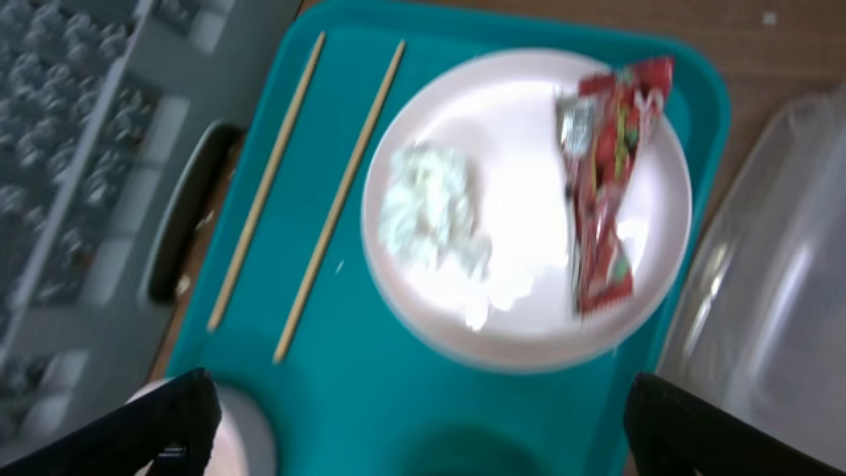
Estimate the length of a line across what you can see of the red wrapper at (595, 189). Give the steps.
Physical span: about 12.3 cm
Edges: (576, 296), (618, 72)
Apparent span = sqrt((618 - 576)^2 + (296 - 72)^2) = 228 px
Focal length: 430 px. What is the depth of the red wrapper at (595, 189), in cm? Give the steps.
Distance = focal length * physical span / apparent span = 430 * 12.3 / 228 = 23.2 cm
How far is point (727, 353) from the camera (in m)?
0.220
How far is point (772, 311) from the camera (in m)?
0.218
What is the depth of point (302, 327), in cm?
30.4
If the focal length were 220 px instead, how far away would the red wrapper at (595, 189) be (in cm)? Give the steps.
Distance = focal length * physical span / apparent span = 220 * 12.3 / 228 = 11.9 cm
